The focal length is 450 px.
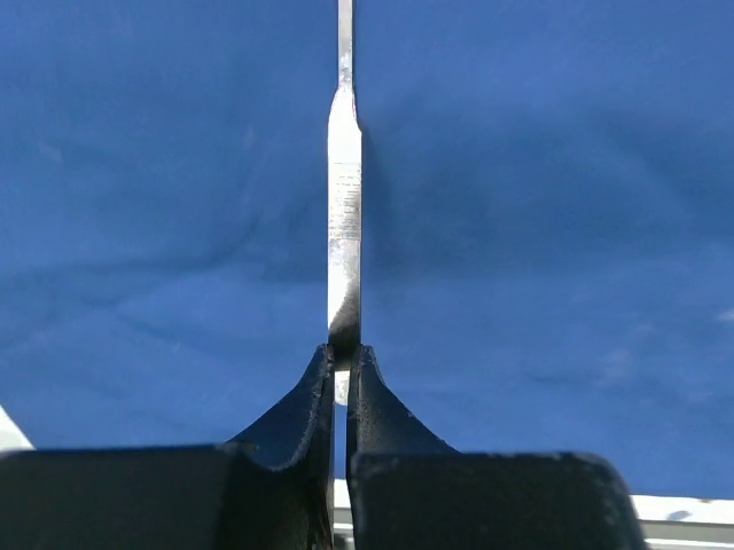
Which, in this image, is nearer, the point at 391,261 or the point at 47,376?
the point at 391,261

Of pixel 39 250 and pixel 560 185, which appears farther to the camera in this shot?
pixel 39 250

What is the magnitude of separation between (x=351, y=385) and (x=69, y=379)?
202mm

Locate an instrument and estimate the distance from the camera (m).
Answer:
(344, 207), 0.130 m

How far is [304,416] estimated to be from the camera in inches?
3.44

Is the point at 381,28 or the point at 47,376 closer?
the point at 381,28

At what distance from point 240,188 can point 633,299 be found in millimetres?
153

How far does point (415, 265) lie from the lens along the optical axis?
17.1cm

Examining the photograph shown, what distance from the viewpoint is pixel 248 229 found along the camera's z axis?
0.169 m

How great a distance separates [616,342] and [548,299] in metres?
0.038

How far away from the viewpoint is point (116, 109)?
14.6 centimetres

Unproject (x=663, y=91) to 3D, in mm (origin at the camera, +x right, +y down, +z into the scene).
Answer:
(84, -55, 128)

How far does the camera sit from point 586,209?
0.152m

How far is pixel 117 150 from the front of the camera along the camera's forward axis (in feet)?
0.507

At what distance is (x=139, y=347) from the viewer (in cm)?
21.3

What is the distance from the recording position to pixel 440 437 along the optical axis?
0.231 metres

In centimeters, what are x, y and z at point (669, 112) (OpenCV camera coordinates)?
(8.8, -4.9, 13.1)

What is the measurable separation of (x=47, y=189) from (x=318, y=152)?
0.106 meters
